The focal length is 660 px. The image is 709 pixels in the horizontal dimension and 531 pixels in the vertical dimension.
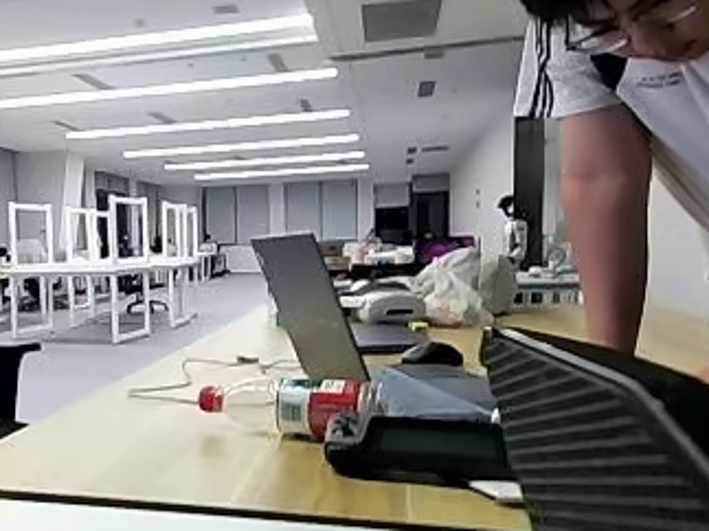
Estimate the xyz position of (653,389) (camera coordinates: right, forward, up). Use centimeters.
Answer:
(2.8, 7.0, -1.2)

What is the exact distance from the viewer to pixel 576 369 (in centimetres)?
8.0

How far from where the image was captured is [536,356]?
0.09 meters

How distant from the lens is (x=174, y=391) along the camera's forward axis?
0.91m

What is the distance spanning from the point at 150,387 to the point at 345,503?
481 mm

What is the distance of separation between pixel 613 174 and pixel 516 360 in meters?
0.99

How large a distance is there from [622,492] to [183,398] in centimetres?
84.7

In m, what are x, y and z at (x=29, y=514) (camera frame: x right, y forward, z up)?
(-0.256, 0.482, -0.198)

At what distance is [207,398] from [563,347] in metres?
0.69

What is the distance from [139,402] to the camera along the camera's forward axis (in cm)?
83.2

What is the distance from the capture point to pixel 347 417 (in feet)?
2.15

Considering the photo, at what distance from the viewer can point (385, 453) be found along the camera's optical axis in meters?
0.60

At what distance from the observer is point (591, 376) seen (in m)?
0.08

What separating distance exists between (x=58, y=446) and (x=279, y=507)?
0.28 metres

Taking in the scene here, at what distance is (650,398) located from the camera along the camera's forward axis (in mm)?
69

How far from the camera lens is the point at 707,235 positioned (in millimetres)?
1084

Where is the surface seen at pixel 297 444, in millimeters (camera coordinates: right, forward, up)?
(-59, 679, -186)
